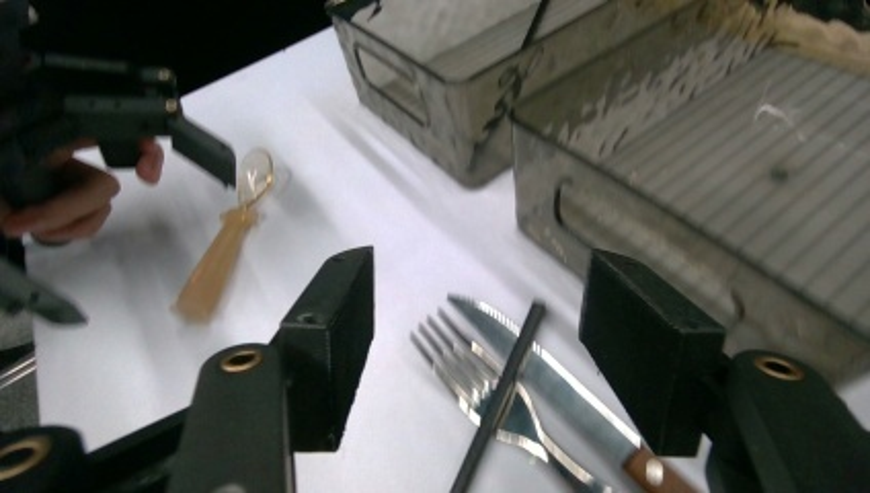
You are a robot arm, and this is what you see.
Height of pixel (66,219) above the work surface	54 millimeters.
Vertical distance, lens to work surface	198 millimeters.
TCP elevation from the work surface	104 millimeters.
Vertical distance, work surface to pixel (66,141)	95 millimeters.
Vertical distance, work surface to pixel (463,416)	0 millimeters.
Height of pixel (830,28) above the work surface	15 millimeters.
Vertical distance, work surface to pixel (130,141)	83 millimeters.
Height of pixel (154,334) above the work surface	0 millimeters.
